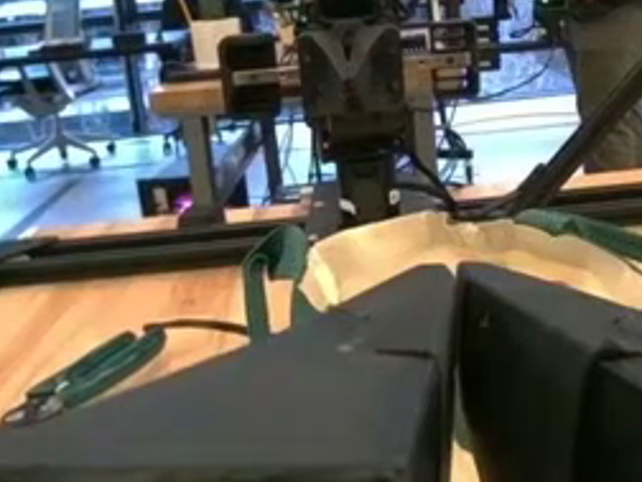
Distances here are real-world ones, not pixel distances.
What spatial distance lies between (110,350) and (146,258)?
0.214 metres

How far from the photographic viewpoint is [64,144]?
419.2 cm

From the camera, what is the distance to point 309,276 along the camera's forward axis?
13.80 inches

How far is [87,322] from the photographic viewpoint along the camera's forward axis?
69.8 centimetres

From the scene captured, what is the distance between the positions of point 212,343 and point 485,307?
0.556 metres

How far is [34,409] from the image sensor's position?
21.45 inches

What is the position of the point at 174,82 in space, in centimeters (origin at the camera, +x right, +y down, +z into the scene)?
(-38.1, -41.7, 217.1)

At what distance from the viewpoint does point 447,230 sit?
386 mm

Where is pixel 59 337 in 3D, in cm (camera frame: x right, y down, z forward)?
(-20.4, 7.5, 67.6)

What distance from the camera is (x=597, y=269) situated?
1.112 ft

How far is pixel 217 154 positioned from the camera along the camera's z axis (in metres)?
2.405

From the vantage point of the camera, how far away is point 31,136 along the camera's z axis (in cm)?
429.1

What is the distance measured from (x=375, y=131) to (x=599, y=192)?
24.0cm

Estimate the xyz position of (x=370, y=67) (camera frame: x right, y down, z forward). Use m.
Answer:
(0.043, -0.148, 0.693)

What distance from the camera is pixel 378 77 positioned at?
2.300ft
